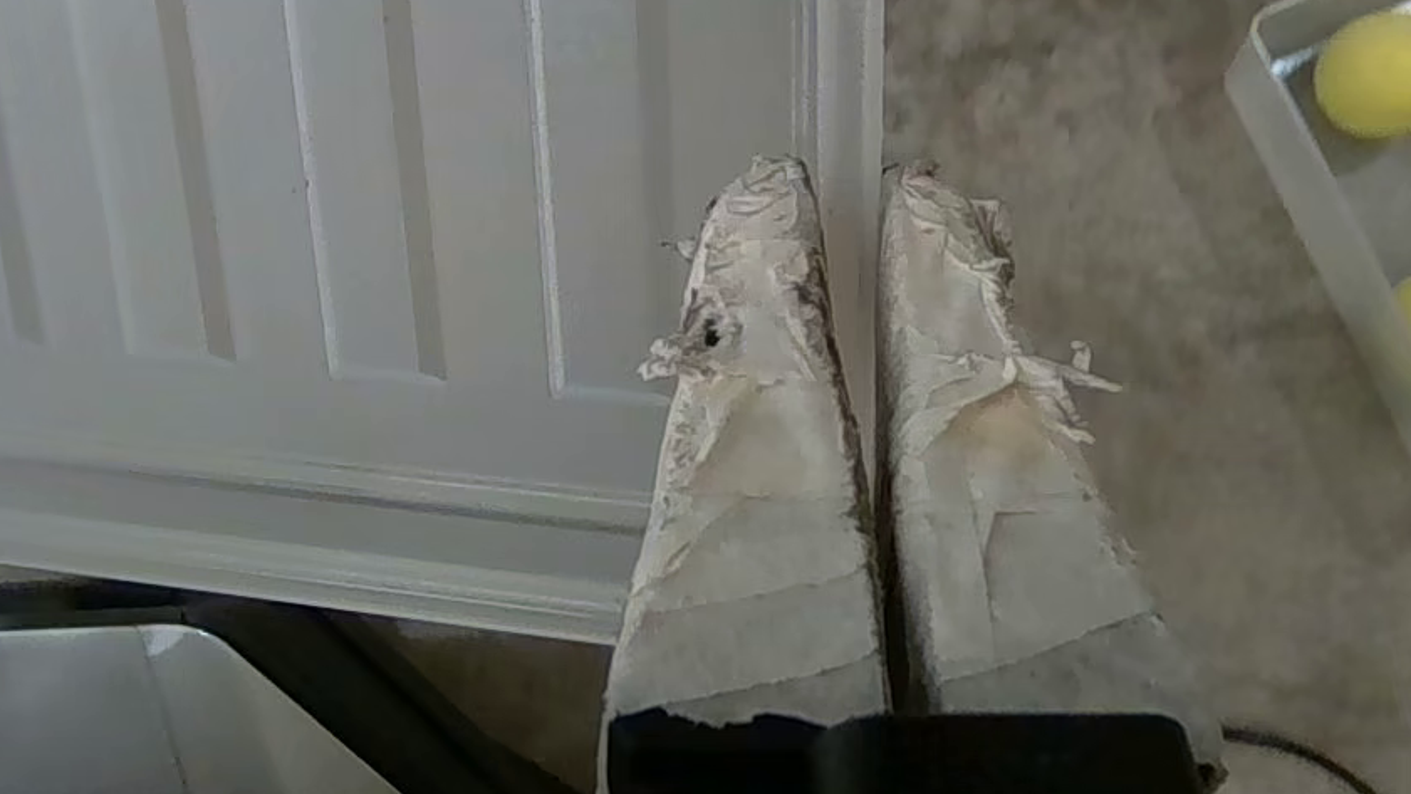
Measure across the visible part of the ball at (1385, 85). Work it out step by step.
Actual size ≈ 6.3 cm
Edges: (1385, 12), (1385, 138)
Apparent size = 138 - 12 = 126 px
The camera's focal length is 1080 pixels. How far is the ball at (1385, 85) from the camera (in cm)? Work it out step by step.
Distance from the camera = focal length * actual size / apparent size = 1080 * 6.3 / 126 = 54.0 cm
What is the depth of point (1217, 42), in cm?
60.3
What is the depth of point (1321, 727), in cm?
55.6
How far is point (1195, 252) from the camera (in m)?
0.589
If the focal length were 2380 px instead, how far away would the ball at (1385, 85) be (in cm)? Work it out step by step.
Distance from the camera = focal length * actual size / apparent size = 2380 * 6.3 / 126 = 119.0 cm
